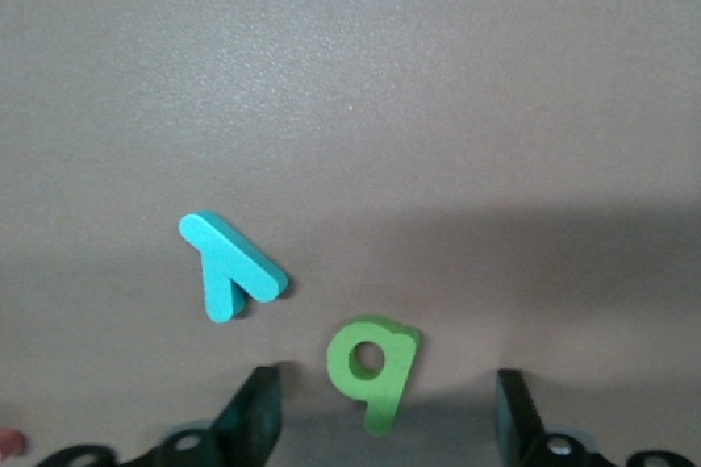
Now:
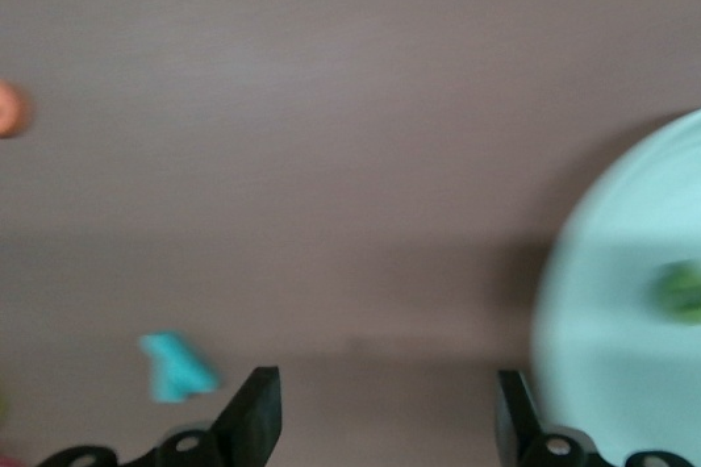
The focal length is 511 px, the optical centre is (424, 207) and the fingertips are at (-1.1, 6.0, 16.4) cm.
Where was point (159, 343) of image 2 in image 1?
[206, 230]
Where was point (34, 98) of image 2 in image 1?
out of view
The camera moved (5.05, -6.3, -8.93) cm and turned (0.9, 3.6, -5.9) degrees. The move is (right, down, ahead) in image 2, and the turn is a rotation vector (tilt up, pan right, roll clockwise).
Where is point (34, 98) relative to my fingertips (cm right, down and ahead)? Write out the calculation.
In image 1: out of view, so can't triangulate
Estimated depth ≈ 23.1 cm
Right of the camera ≈ -17.9 cm
Down from the camera ≈ -5.0 cm
From the fingertips = (right, down, depth) - fingertips = (-17.9, -5.0, 23.1) - (-1.1, 6.0, 16.4) = (-16.8, -11.0, 6.7) cm
Between the fingers? no
